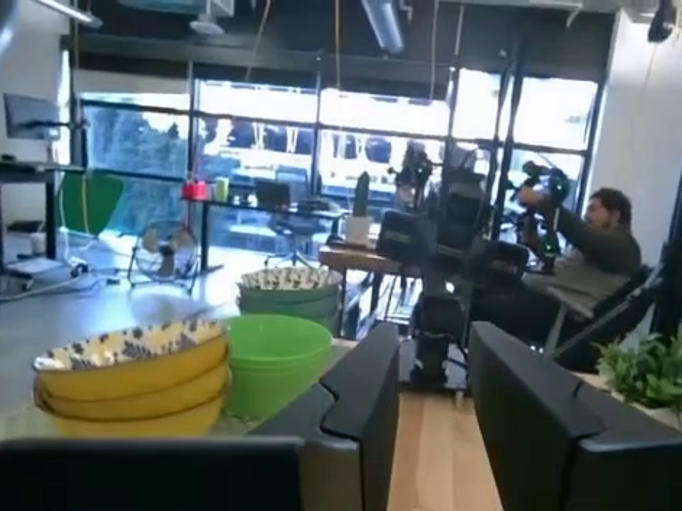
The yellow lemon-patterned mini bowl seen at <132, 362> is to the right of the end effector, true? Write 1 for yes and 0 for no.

0

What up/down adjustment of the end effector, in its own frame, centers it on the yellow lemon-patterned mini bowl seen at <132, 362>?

Shift 8.9 cm down.

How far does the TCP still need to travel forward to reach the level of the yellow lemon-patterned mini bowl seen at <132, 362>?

13.7 cm or so.

